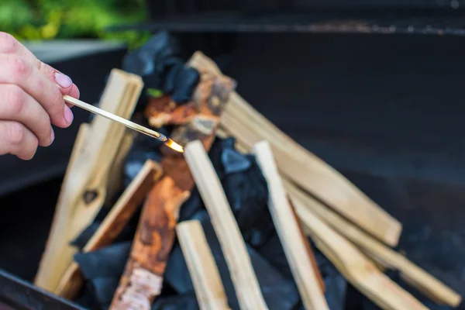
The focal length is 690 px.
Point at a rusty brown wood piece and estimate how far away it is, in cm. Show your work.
Location: (112, 224)
Edge pixels: (60, 295), (157, 163)
Apparent size = sqrt((157 - 60)^2 + (295 - 163)^2) = 164 px
Physical size ≈ 12.5 cm
Depth = focal length * physical size / apparent size = 690 * 12.5 / 164 = 52.6 cm
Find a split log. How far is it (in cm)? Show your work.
Location: (87, 178)
Edge pixels: (44, 288), (129, 74)
Apparent size = sqrt((129 - 44)^2 + (288 - 74)^2) = 230 px
Physical size ≈ 18.8 cm
Depth = focal length * physical size / apparent size = 690 * 18.8 / 230 = 56.4 cm
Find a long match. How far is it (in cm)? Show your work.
Location: (125, 122)
Edge pixels: (63, 96), (182, 147)
Apparent size = sqrt((182 - 63)^2 + (147 - 96)^2) = 129 px
Physical size ≈ 6.7 cm
Depth = focal length * physical size / apparent size = 690 * 6.7 / 129 = 35.8 cm
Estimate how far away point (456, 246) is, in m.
0.663
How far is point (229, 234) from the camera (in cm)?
49.1
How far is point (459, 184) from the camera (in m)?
0.715
